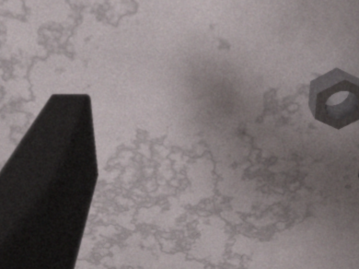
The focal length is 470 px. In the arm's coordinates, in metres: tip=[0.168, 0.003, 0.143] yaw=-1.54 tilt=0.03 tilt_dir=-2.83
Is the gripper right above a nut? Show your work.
Nut: pixel (343, 109)
Going straight down, the gripper lands at: (207, 9)
Gap right in the image: about 0.055 m
Gap up in the image: about -0.041 m
Image right, in the arm's axes = (cos(yaw), sin(yaw)) = (cos(-1.54), sin(-1.54)) = (0.031, -1.000)
Image up, in the arm's axes = (-sin(yaw), cos(yaw)) = (1.000, 0.031)
Move = gap right * image right + gap up * image up = 0.055 * (0.031, -1.000) + (-0.041) * (1.000, 0.031) = (-0.039, -0.056) m
Target = tip + move = (0.168, 0.003) + (-0.039, -0.056) = (0.129, -0.053) m
Length of the move = sqrt((-0.039)^2 + (-0.056)^2) = 0.068 m
Lined up (within 0.02 m)? 0.068 >= 0.02, so no
